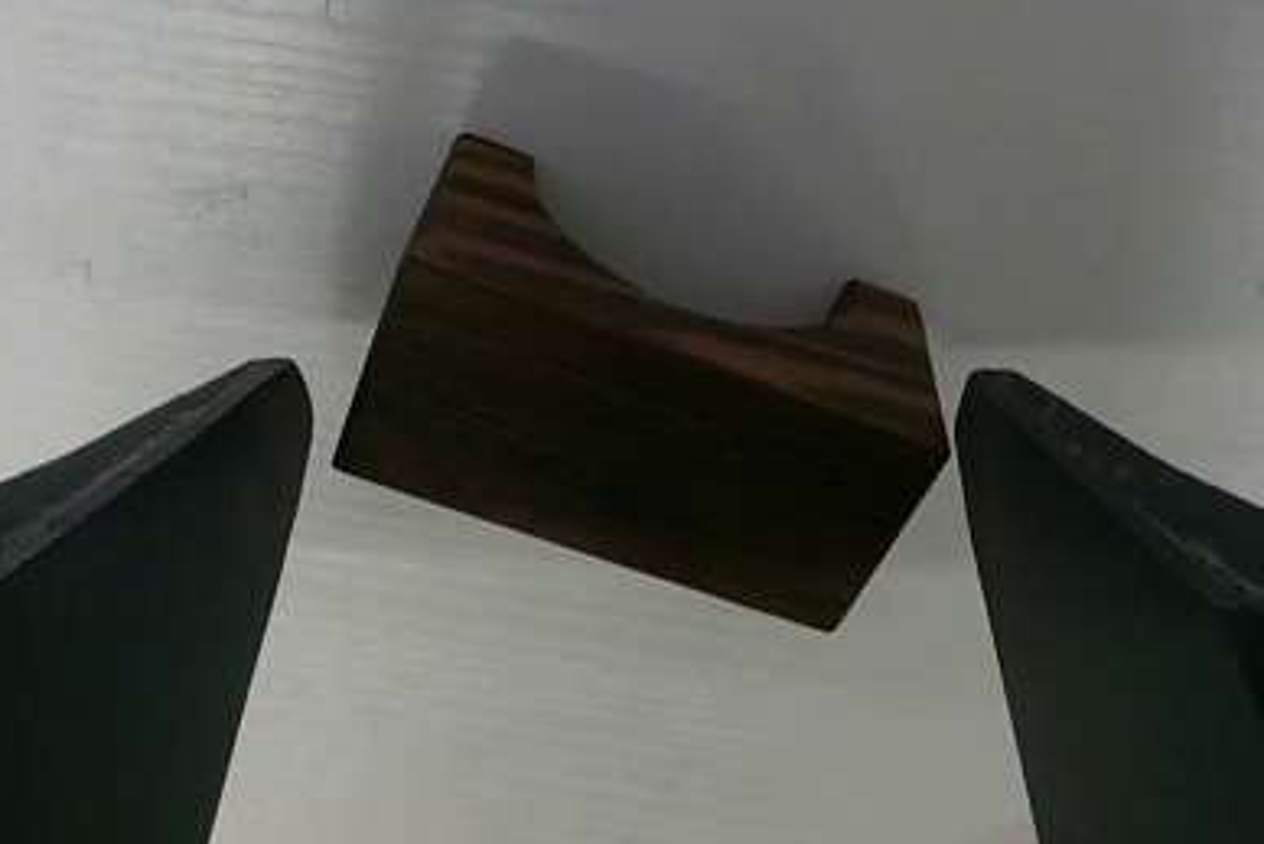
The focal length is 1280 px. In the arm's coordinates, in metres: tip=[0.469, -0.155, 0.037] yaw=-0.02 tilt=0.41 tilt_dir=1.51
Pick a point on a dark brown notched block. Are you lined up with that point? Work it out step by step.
Dark brown notched block: at (731, 461)
Where the gripper would land: (631, 389)
Offset right in the picture ≈ 0.011 m
Offset up in the picture ≈ 0.002 m
Picture right, in the arm's axes = (cos(yaw), sin(yaw)) = (cos(-0.02), sin(-0.02)) = (1.000, -0.020)
Picture up, in the arm's axes = (-sin(yaw), cos(yaw)) = (0.020, 1.000)
Move = offset right × picture right + offset up × picture up = 0.011 × (1.000, -0.020) + 0.002 × (0.020, 1.000) = (0.011, 0.002) m
Goal = tip + move = (0.469, -0.155) + (0.011, 0.002) = (0.480, -0.153) m
Length of the move = √(0.011² + 0.002²) = 0.011 m
Lined up (within 0.02 m)? 0.011 < 0.02, so yes
